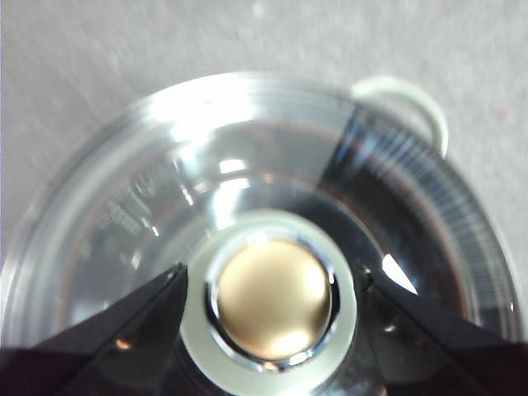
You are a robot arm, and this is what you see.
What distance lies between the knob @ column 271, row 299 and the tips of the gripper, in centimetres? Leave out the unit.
1.3
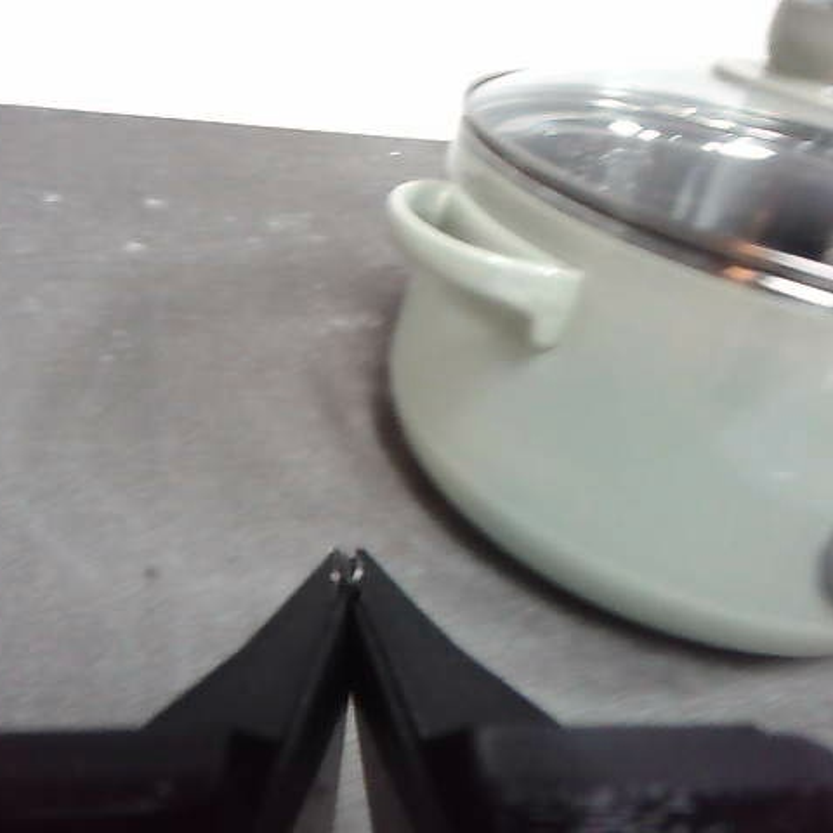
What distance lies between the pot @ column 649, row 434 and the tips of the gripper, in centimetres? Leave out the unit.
12.9
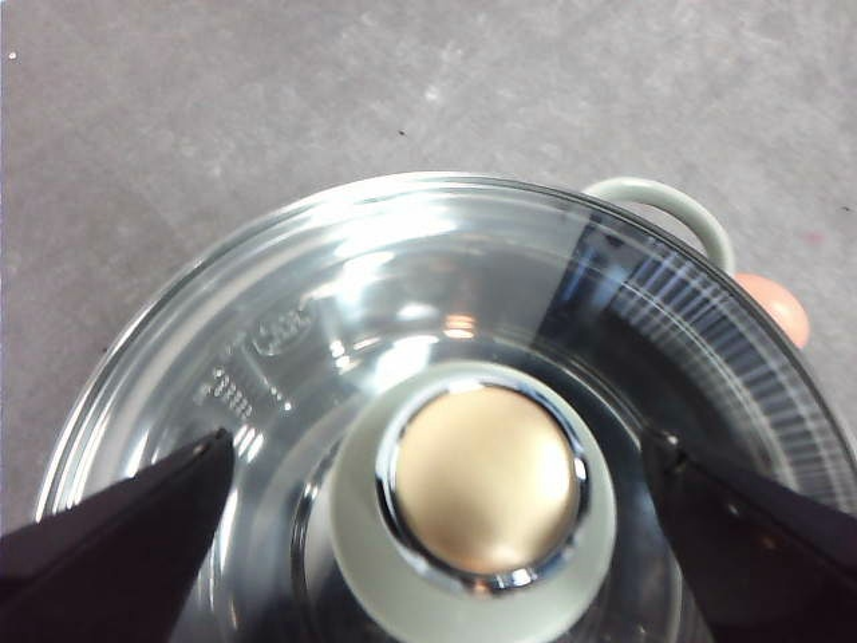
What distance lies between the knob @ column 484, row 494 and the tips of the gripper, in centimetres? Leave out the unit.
1.4
